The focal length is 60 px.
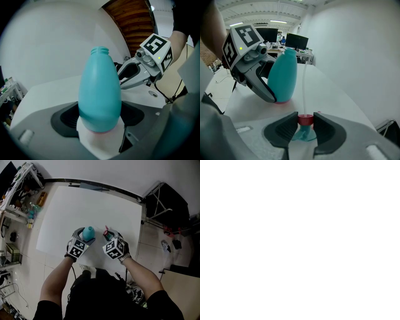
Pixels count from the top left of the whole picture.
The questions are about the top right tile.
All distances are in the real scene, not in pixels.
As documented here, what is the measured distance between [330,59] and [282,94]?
49.96 inches

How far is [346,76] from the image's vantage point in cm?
76.7

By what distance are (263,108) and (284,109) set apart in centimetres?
7.1

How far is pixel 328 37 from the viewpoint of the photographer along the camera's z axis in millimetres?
1048

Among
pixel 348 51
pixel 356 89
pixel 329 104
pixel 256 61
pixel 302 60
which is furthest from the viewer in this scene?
pixel 302 60

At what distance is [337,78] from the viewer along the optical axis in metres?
0.953

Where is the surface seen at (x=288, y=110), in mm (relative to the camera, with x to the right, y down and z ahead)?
(-41, 100, 171)

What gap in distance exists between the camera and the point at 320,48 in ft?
4.346

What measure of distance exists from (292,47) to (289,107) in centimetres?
152.1

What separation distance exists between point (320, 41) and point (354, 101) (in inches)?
61.57

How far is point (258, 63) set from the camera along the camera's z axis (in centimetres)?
11.8

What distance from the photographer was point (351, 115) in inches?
6.43

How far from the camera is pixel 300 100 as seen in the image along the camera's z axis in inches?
8.45

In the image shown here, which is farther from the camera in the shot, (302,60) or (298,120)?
(302,60)

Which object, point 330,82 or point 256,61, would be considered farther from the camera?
point 330,82

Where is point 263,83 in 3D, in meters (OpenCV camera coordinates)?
(-0.078, 0.006, 0.108)

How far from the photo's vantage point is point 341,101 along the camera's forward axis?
23.6cm
